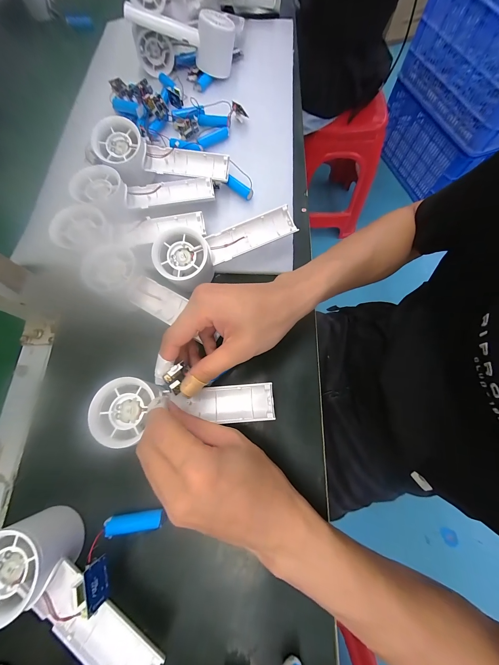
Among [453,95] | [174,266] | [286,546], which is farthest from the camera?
[453,95]

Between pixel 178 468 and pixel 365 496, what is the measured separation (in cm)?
38.7

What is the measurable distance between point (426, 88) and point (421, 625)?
5.648ft

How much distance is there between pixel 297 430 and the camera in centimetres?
28.3

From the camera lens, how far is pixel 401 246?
0.932 feet

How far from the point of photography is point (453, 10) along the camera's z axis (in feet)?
3.155

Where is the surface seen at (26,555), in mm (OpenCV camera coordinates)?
(-167, 168, 184)

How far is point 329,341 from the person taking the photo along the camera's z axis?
458mm

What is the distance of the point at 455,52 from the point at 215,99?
1332 mm

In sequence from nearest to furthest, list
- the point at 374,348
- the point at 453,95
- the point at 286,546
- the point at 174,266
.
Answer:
the point at 286,546 < the point at 174,266 < the point at 374,348 < the point at 453,95

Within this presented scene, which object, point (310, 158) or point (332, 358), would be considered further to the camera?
point (310, 158)

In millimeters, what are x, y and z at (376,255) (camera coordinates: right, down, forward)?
(142, -87, 276)

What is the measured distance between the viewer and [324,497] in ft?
0.772

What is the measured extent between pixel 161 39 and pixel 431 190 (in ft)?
4.384

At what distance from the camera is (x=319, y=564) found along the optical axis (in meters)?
0.170

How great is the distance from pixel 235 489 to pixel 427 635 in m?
0.183

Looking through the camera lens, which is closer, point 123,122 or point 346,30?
point 123,122

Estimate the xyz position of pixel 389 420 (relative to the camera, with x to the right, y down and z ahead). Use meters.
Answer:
(0.202, 0.127, 0.355)

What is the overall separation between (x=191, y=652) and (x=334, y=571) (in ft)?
0.503

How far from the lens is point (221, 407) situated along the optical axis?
0.236m

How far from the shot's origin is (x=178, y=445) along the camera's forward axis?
0.496 feet

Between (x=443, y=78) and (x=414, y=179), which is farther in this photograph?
(x=414, y=179)

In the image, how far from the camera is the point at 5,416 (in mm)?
264
